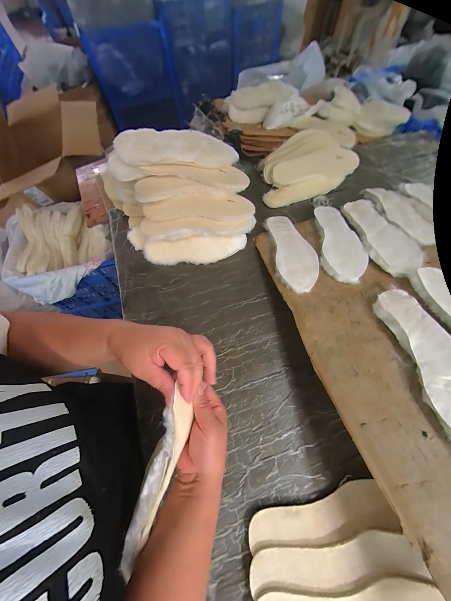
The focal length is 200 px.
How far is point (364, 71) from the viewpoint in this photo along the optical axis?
88.5 cm

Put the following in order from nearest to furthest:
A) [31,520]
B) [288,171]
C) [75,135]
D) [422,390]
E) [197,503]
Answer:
[31,520]
[197,503]
[422,390]
[288,171]
[75,135]

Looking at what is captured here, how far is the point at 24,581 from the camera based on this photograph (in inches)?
5.10

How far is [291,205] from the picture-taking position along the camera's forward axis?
632 millimetres

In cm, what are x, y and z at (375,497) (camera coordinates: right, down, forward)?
(24.6, 32.5, 32.8)

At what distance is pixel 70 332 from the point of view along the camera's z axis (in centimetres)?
27.1

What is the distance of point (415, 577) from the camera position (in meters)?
0.275

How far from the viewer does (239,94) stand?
72.6 centimetres

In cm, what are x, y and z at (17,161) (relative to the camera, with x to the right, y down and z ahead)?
(-108.5, -72.4, 103.8)

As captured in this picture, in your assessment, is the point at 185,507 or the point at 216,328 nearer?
the point at 185,507

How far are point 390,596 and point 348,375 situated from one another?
0.281 m

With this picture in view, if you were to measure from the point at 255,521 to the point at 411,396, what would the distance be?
31.2 centimetres

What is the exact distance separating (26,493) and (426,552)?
39.6 centimetres

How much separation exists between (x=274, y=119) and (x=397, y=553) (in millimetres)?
1135

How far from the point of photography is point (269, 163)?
666mm

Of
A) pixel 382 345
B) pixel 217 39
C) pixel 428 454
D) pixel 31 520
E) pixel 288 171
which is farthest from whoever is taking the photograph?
pixel 217 39

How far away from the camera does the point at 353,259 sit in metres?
0.445

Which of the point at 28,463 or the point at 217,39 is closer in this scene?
the point at 28,463

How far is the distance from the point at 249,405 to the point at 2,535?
0.340 metres

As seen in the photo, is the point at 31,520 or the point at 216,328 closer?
the point at 31,520

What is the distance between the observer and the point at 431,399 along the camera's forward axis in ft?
0.911

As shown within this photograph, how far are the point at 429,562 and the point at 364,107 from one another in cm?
111.7

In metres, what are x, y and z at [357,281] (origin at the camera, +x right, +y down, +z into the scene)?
(0.280, -0.041, 0.425)
